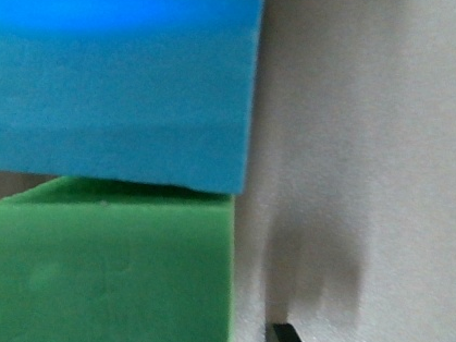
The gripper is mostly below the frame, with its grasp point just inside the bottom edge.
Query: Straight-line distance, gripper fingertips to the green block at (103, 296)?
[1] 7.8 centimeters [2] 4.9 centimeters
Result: [1] 7.8 centimeters
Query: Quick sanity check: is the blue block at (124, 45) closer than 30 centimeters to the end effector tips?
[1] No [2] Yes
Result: [2] Yes
